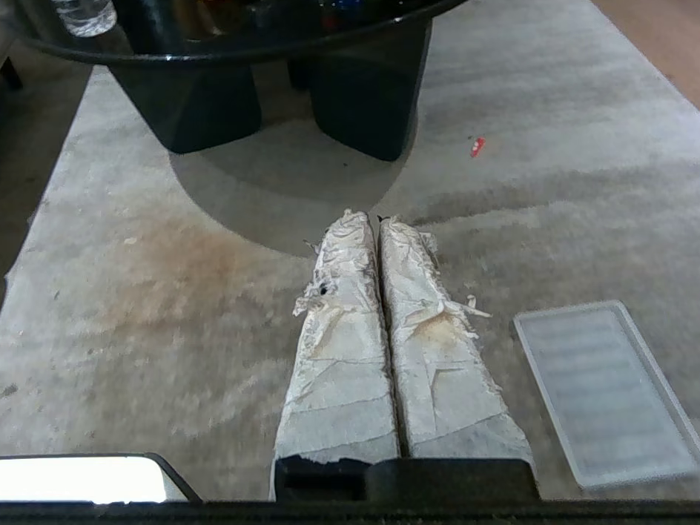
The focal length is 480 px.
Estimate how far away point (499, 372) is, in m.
0.742
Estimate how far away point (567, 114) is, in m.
1.105
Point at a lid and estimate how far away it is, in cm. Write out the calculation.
Position in the image: (606, 392)
Edges: (577, 305), (648, 482)
Apparent size = √((648 − 577)² + (482 − 305)²) = 191 px
True size ≈ 27.4 cm
Distance from the camera = focal length × true size ÷ apparent size = 480 × 27.4 ÷ 191 = 68.9 cm
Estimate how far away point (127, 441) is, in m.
0.734
